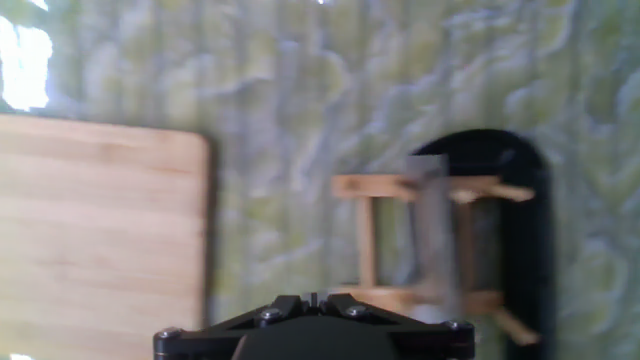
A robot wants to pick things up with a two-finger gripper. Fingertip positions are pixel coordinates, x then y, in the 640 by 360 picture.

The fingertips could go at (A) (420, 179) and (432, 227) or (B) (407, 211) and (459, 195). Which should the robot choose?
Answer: B

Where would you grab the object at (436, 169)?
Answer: [[390, 208], [453, 152]]

